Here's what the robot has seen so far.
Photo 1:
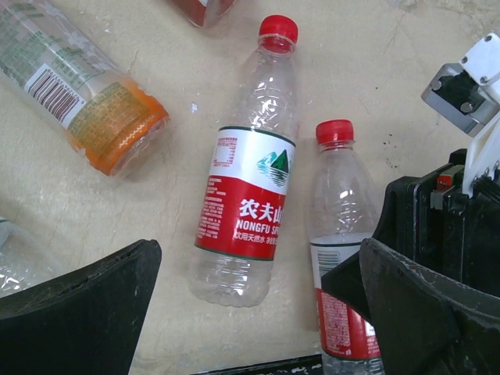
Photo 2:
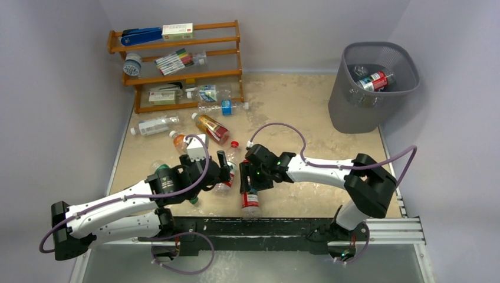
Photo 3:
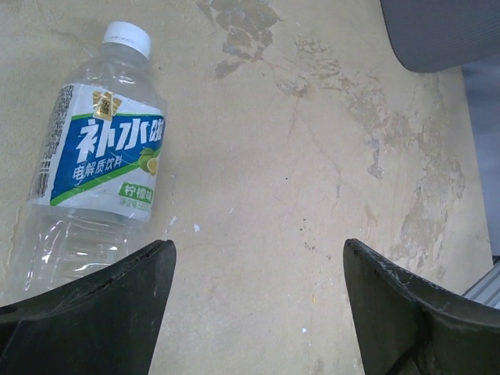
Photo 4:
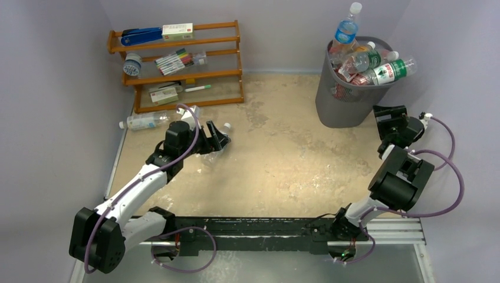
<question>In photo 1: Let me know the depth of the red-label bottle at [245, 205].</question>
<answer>0.239m</answer>
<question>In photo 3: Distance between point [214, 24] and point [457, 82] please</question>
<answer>0.534m</answer>
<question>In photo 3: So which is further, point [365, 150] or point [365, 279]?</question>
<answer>point [365, 150]</answer>
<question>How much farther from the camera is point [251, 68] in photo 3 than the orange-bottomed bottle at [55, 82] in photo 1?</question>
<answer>0.126m</answer>
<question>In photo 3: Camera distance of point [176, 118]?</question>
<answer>0.292m</answer>
